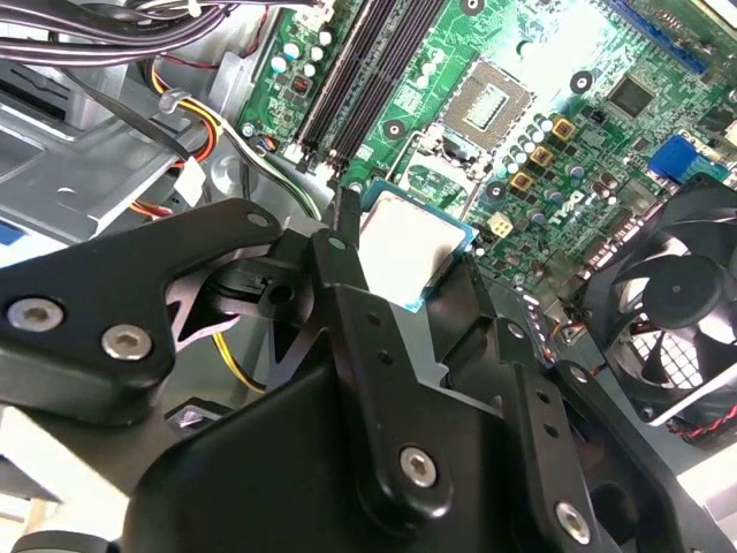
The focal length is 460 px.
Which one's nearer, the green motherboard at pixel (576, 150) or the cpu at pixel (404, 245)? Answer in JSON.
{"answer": "cpu"}
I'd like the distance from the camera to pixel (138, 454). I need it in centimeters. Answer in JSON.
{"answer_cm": 6.1}
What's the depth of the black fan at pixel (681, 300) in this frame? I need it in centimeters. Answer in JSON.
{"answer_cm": 20.4}
